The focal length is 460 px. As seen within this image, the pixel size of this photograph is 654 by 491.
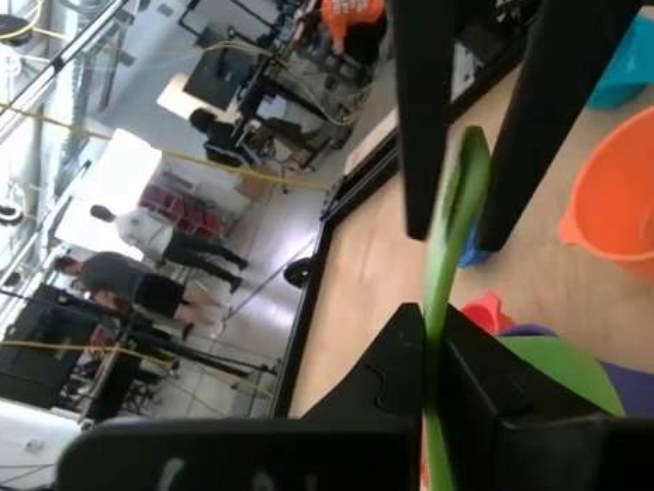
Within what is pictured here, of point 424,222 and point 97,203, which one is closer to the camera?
point 424,222

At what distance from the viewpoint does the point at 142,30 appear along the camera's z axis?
16.518 ft

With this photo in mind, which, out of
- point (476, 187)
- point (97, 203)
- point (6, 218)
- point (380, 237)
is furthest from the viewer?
point (97, 203)

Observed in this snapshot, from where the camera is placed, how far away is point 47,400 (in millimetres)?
2622

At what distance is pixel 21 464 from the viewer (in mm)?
3368

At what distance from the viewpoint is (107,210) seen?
15.952 feet

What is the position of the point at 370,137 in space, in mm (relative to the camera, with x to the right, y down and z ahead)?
(76, -183, 771)

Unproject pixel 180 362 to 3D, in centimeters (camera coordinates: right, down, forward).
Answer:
(-106.3, 86.0, 348.0)

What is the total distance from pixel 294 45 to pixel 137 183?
2.170m

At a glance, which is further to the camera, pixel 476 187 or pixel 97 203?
pixel 97 203

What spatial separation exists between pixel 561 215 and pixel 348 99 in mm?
4775

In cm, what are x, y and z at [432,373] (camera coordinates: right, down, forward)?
(2.1, 2.5, 8.7)

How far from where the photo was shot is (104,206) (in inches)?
190.97

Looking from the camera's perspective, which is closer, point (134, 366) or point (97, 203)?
point (134, 366)

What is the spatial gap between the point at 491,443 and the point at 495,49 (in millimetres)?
491

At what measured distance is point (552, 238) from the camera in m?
0.306

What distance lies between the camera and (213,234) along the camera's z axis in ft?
17.341

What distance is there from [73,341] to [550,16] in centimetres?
307.2

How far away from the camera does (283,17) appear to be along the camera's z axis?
491.8 centimetres

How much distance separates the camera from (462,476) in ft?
0.240

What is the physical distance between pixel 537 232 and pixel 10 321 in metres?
3.035

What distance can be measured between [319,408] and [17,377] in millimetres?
3079

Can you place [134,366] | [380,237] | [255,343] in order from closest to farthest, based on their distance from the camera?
[380,237] < [134,366] < [255,343]
